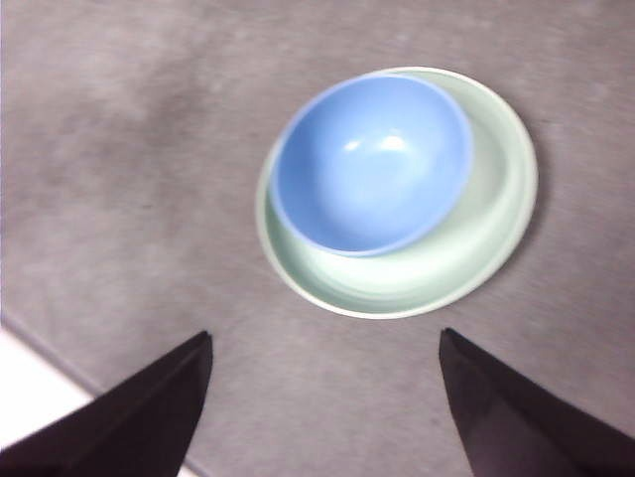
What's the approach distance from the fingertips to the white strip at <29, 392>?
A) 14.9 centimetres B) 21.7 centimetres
B

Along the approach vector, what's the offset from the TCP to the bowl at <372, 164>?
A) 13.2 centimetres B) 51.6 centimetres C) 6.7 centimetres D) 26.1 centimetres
D

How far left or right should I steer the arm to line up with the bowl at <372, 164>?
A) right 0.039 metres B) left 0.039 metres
A

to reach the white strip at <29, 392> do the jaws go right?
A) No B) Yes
A

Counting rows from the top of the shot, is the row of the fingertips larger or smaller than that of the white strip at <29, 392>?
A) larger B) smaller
B

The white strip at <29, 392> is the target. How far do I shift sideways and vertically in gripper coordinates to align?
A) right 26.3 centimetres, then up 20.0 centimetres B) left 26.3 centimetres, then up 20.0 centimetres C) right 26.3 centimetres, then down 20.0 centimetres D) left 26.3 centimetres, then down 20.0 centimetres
D

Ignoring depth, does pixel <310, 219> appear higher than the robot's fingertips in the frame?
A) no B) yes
B

